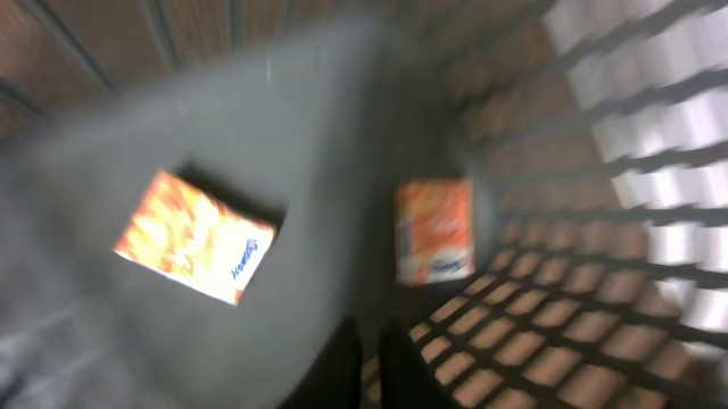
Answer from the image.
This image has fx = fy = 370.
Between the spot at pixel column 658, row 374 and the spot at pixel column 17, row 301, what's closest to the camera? the spot at pixel column 658, row 374
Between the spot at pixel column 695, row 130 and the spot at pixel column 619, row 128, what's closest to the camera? the spot at pixel column 695, row 130
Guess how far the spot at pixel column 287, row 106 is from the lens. about 0.258 meters
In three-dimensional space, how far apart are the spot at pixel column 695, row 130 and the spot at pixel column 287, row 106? about 0.232 meters
